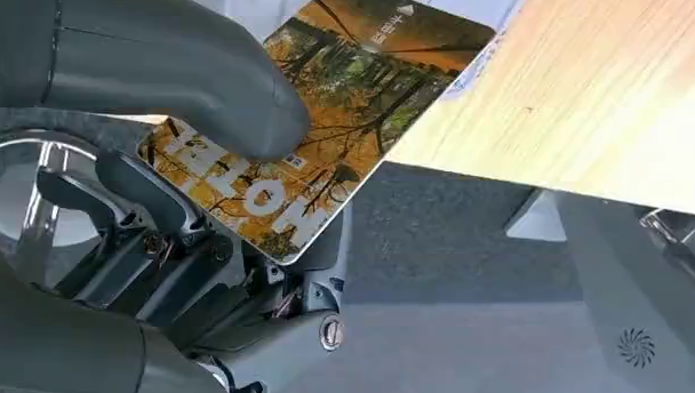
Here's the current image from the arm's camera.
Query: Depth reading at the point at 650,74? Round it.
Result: 27 centimeters
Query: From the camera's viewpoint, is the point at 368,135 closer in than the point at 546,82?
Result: yes
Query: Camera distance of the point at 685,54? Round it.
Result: 27 centimeters
